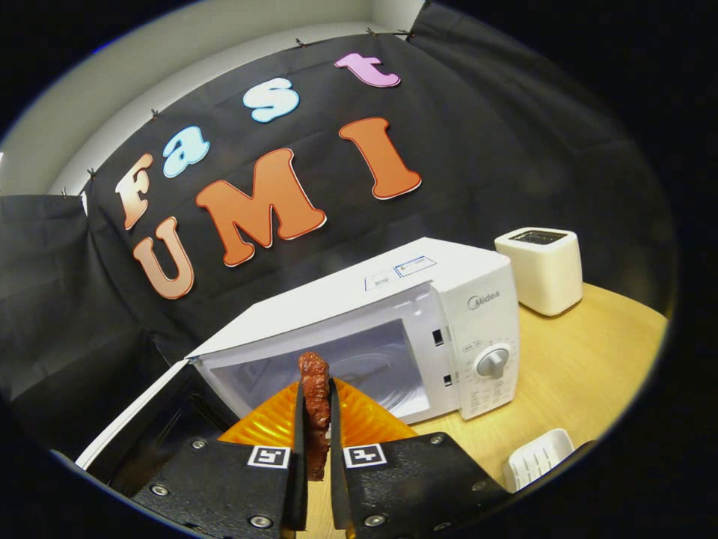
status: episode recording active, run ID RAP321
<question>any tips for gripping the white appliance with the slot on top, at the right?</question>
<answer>Grip it by its smooth outer sides and keep the fingers out of the top slot.</answer>
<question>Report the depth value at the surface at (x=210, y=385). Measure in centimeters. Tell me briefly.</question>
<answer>Relative to the camera, the surface at (x=210, y=385) sits at a depth of 23.1 centimeters.</answer>
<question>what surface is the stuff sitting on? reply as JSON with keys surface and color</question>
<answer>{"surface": "table", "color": "light wood"}</answer>
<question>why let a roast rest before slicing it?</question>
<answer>Resting lets the juices settle back through the meat, so less runs out when you cut it.</answer>
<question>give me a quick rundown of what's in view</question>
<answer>A gripper is holding a reddish-brown, lumpy item in front of a white Midea microwave with its door open. A white appliance with a slot on top stands to the right, and a small white slotted item is near the front. Behind them, large colourful letters spelling "Fast UMI" hang on a dark cloth.</answer>
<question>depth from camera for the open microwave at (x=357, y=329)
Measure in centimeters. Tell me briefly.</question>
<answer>The depth of the open microwave at (x=357, y=329) is 23.6 centimeters.</answer>
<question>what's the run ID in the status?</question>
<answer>RAP321</answer>
